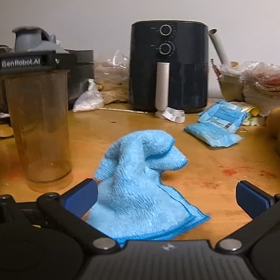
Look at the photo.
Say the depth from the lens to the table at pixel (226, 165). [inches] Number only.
13.2
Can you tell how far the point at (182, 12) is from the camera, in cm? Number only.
91.7
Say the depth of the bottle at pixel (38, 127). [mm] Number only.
239
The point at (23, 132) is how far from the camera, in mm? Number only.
238
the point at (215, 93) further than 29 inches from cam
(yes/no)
Yes
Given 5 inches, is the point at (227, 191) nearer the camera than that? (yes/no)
No
